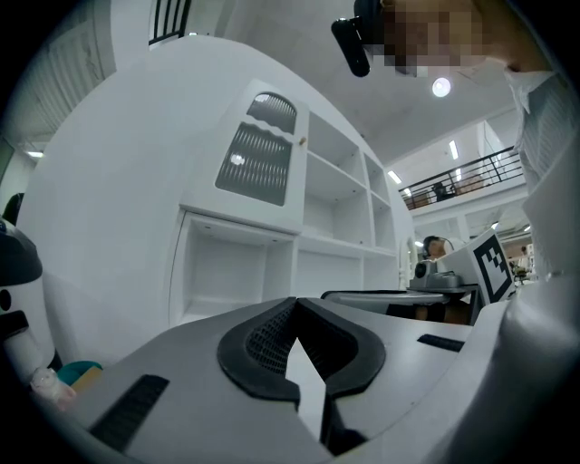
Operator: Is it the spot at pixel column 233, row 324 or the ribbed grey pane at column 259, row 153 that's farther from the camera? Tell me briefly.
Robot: It's the ribbed grey pane at column 259, row 153.
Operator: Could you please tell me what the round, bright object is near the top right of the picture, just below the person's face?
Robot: A ceiling light.
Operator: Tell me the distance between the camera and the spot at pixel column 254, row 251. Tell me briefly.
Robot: 52 cm from the camera.
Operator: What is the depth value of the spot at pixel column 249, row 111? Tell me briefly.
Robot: The depth is 36 cm.
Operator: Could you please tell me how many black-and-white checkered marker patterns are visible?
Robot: Just one.
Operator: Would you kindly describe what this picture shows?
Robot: A wide-angle view from a gripper shows a white shelving unit in a bright indoor space, with a person leaning in at the upper right and a railed upper level in the background.
